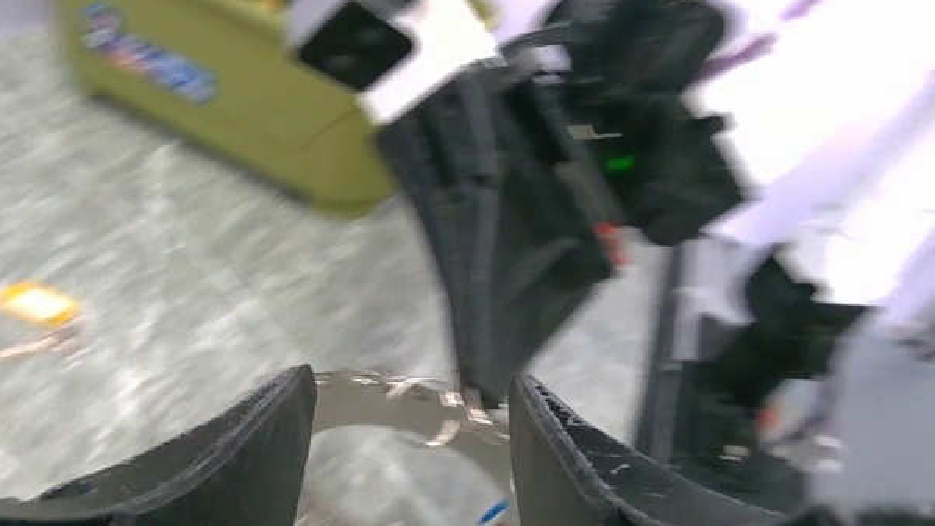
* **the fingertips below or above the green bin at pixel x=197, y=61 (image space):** Below.
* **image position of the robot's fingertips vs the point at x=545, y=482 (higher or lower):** Higher.
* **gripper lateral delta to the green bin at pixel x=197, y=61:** 7.4 in to the left.
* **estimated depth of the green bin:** 19.1 in.
